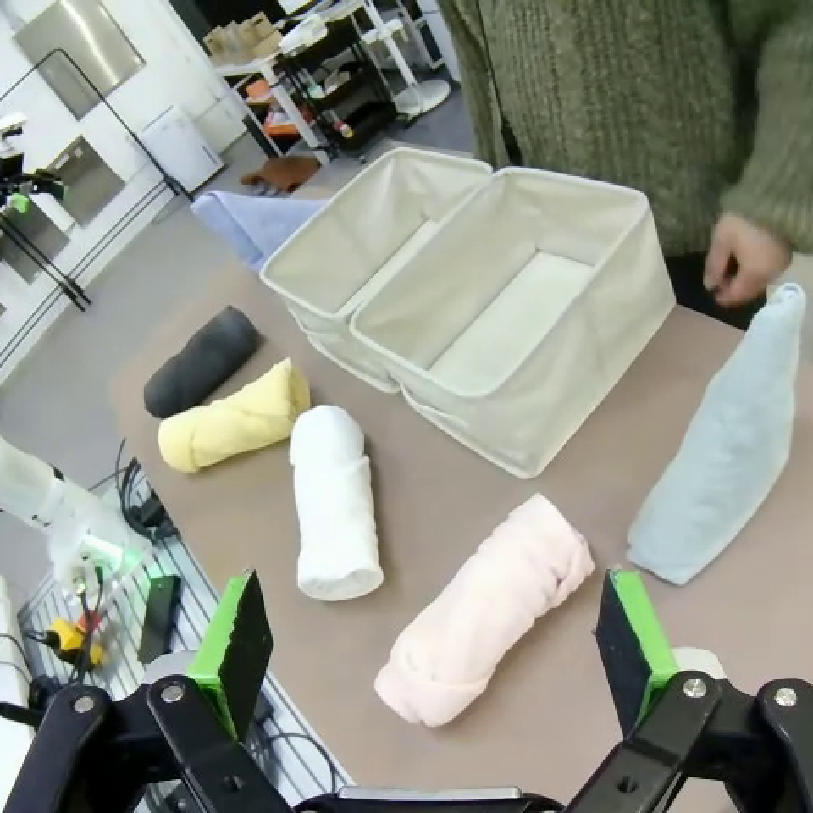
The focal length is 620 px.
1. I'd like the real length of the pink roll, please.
21.1 cm.
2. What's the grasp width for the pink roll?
7.3 cm.
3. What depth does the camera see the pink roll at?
47.5 cm.
